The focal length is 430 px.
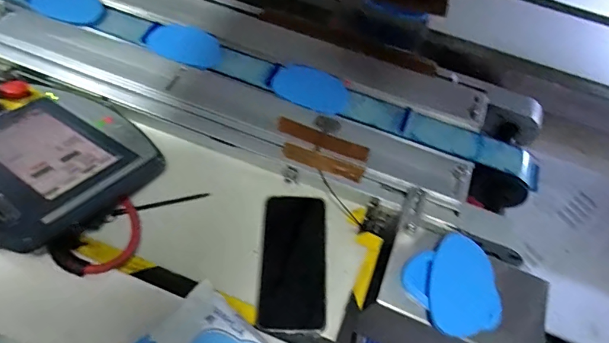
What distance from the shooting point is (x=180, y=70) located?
609 millimetres

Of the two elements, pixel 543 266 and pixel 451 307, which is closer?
pixel 451 307

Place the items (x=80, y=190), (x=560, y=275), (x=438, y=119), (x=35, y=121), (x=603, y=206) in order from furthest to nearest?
(x=603, y=206), (x=560, y=275), (x=438, y=119), (x=35, y=121), (x=80, y=190)

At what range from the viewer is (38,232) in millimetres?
422

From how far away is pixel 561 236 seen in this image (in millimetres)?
1086

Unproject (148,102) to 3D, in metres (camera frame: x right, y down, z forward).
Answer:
(-0.211, -0.093, 0.589)

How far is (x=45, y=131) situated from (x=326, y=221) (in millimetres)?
354

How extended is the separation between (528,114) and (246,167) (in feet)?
1.35

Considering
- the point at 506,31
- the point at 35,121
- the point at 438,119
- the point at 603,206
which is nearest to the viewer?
the point at 35,121

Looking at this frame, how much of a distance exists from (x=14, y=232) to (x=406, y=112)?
48.5 centimetres

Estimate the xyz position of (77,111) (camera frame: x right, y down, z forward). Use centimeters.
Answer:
(-28.8, -7.6, 55.2)

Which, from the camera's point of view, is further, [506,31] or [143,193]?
[506,31]

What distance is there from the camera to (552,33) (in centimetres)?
86.8

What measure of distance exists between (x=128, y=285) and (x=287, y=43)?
38.7cm

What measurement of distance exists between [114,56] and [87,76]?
0.05m

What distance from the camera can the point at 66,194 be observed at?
453 mm

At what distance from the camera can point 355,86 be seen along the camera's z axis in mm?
625

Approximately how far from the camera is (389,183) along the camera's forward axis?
1.818 ft

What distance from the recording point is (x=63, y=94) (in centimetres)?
57.5

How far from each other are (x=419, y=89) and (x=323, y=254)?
0.938ft

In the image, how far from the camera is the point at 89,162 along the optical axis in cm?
49.2

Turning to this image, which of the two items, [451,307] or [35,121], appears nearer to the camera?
[451,307]

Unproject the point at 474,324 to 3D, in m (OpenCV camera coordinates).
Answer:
(0.178, 0.160, 0.454)
